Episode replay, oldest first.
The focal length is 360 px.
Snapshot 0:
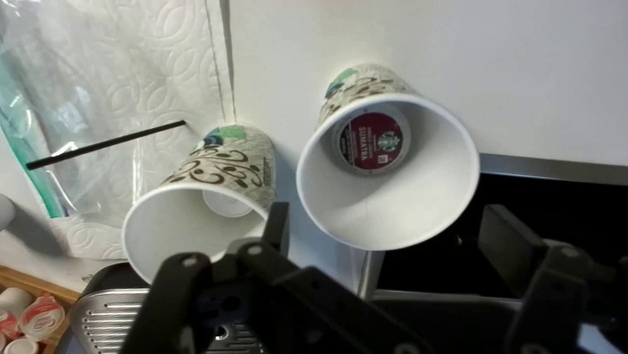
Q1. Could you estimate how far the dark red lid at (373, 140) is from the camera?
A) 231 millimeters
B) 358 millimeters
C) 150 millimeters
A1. A

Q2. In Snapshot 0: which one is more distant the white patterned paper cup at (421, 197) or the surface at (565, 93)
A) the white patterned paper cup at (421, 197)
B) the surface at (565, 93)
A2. B

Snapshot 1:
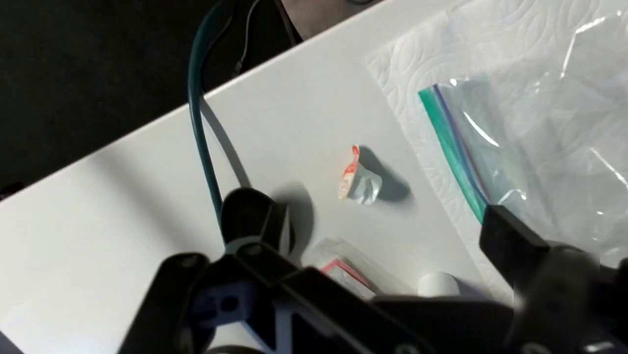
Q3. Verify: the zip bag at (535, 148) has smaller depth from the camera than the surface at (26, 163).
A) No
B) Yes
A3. B

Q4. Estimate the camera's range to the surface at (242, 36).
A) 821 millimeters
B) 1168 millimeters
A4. B

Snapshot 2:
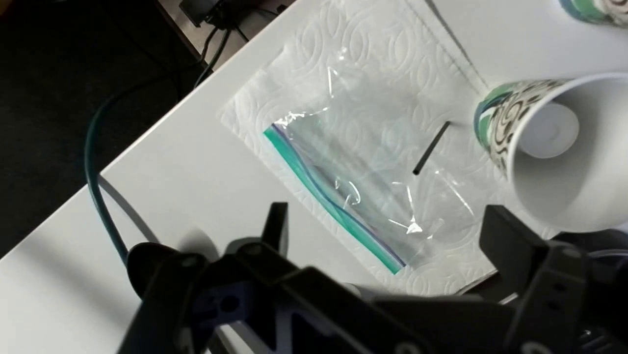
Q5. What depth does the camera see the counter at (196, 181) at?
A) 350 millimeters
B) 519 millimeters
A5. A

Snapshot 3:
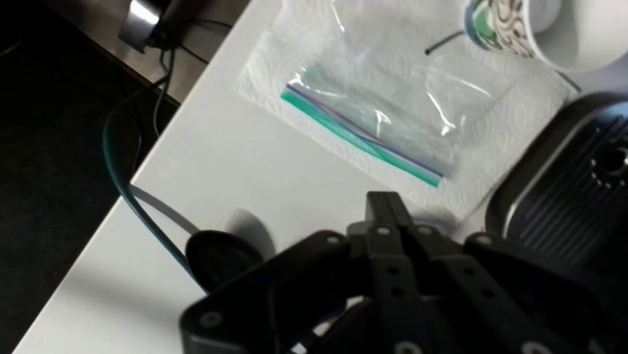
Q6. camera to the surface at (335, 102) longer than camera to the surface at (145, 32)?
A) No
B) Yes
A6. A

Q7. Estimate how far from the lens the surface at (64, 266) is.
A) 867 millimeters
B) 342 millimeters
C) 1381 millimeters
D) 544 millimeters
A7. C

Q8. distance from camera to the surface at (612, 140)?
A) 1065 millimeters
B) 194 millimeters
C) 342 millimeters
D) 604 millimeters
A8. C

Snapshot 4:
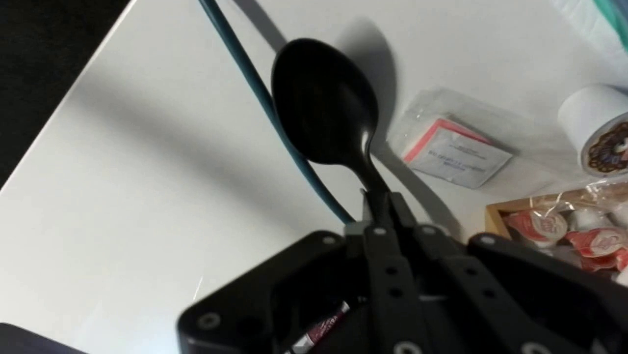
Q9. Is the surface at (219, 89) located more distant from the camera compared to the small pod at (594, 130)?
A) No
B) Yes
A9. B

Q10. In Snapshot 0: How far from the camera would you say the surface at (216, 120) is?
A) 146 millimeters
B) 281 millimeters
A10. B

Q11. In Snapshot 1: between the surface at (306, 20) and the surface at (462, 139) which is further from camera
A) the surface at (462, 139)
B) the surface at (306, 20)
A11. B

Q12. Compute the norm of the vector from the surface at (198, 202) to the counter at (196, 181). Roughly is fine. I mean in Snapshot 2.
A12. 22 millimeters.

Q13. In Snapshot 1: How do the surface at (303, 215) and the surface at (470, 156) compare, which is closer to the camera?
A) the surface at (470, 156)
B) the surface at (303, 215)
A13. A

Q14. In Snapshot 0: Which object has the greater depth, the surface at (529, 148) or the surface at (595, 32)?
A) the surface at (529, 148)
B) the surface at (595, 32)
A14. A

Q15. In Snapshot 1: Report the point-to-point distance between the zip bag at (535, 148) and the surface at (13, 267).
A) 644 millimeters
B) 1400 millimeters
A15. A

